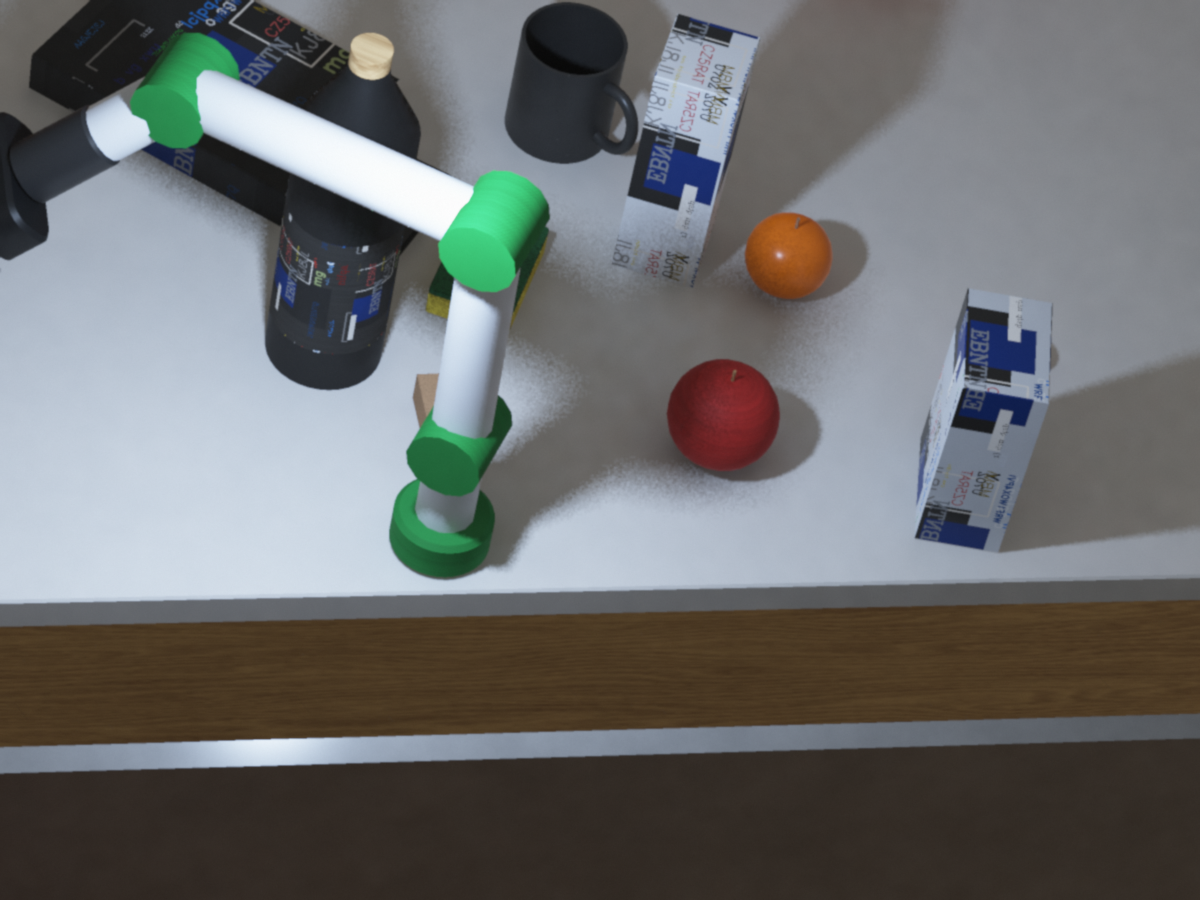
**Question:** How far back from the lens is the bottle at (340, 239)? Report lengths in feet. Number only.
**Answer:** 10.9

**Question:** More than 5.1 feet between the camera and the spot at (776, 421)?
**Answer:** Yes

**Question:** For the log: distance between the spot at (499, 444) and the bottle at (340, 239)? Report lengths in feet. Number only.
**Answer:** 0.6

**Question:** Would you say the box at (685, 149) lies more than 7.7 feet from where the camera is?
**Answer:** Yes

**Question:** I want to know how far the spot at (324, 211) is from the camera. Report lengths in feet. Number only.
**Answer:** 10.8

**Question:** Tell me how far into the scene the mug at (569, 85) sits, measured from the camera. Report lengths in feet. Number only.
**Answer:** 11.7

**Question:** So how far away from us is the spot at (499, 444) in this picture? Report lengths in feet. Number only.
**Answer:** 10.7

**Question:** Estimate the distance from the camera to the spot at (979, 366). Report lengths in feet. Number only.
**Answer:** 10.9

